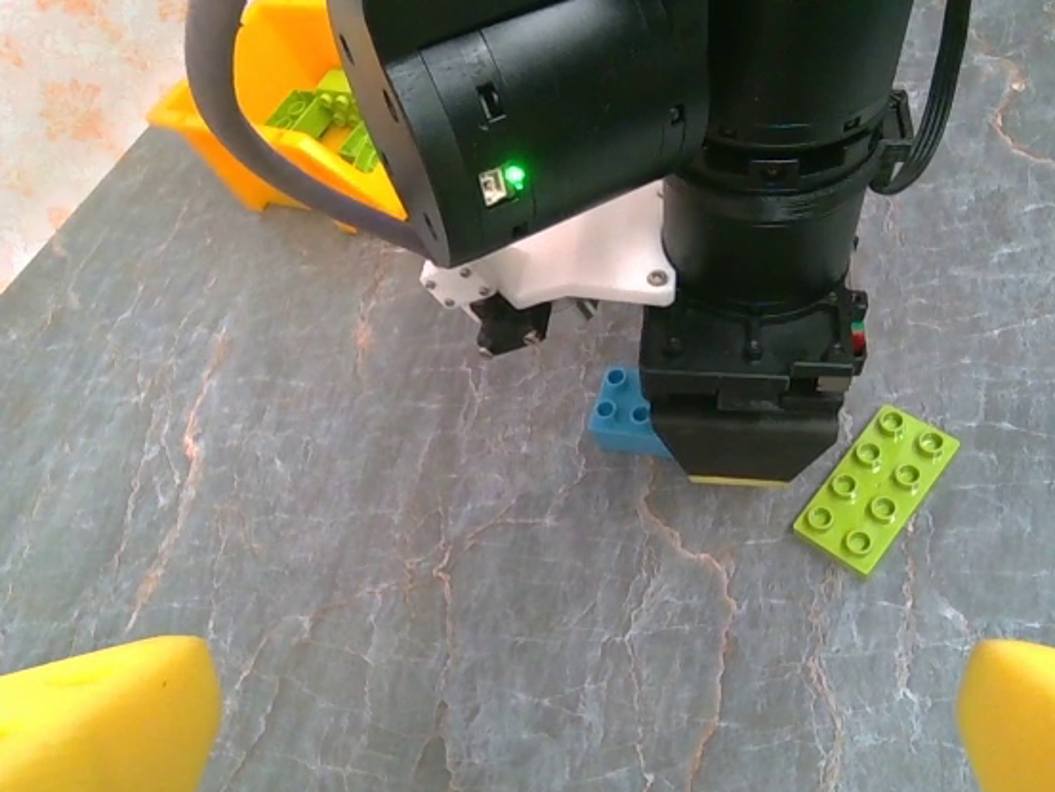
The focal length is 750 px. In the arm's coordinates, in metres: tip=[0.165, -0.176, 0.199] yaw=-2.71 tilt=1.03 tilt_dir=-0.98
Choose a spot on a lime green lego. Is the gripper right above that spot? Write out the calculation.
Lime green lego: at (901, 455)
Where the gripper would land: (746, 787)
Gap right in the picture ≈ 0.073 m
Gap up in the picture ≈ 0.110 m
Picture right, in the arm's axes = (cos(yaw), sin(yaw)) = (cos(-2.71), sin(-2.71)) = (-0.908, -0.418)
Picture up, in the arm's axes = (-sin(yaw), cos(yaw)) = (0.418, -0.908)
Move = gap right × picture right + gap up × picture up = 0.073 × (-0.908, -0.418) + 0.110 × (0.418, -0.908) = (-0.020, -0.130) m
Goal = tip + move = (0.165, -0.176) + (-0.020, -0.130) = (0.145, -0.306) m
Distance to move = √((-0.020)² + (-0.130)²) = 0.132 m
Lined up (within 0.02 m)? 0.132 ≥ 0.02, so no
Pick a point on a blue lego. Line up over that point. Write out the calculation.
Blue lego: at (620, 426)
Where the gripper would land: (746, 787)
Gap right in the picture ≈ -0.033 m
Gap up in the picture ≈ 0.132 m
Picture right, in the arm's axes = (cos(yaw), sin(yaw)) = (cos(-2.71), sin(-2.71)) = (-0.908, -0.418)
Picture up, in the arm's axes = (-sin(yaw), cos(yaw)) = (0.418, -0.908)
Move = gap right × picture right + gap up × picture up = -0.033 × (-0.908, -0.418) + 0.132 × (0.418, -0.908) = (0.085, -0.106) m
Goal = tip + move = (0.165, -0.176) + (0.085, -0.106) = (0.250, -0.282) m
Distance to move = √(0.085² + (-0.106)²) = 0.136 m
Lined up to begin with (within 0.02 m)? 0.136 ≥ 0.02, so no
